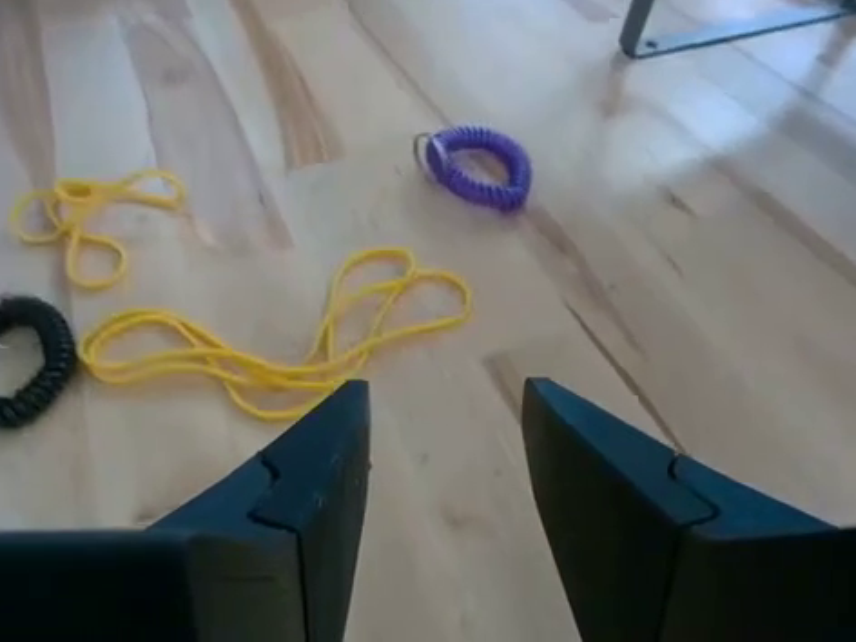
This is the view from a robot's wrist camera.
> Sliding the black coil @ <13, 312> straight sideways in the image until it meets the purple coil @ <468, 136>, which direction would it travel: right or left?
Right
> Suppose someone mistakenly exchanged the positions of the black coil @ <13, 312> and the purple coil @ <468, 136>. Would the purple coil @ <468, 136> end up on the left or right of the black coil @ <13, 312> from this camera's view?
Left
